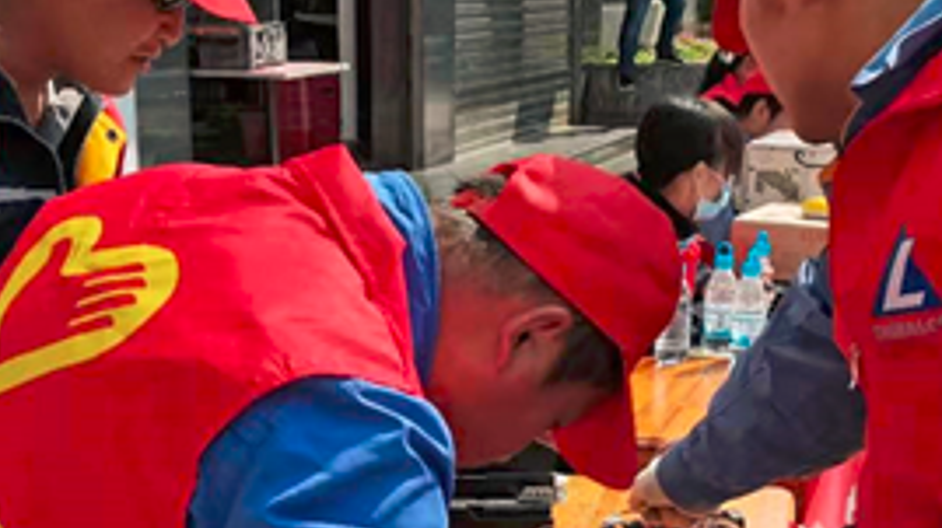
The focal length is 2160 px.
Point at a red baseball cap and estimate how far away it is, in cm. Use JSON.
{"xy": [593, 277], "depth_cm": 160.6}
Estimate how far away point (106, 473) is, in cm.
141.9
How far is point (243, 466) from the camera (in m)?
1.38
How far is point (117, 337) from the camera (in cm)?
143.3
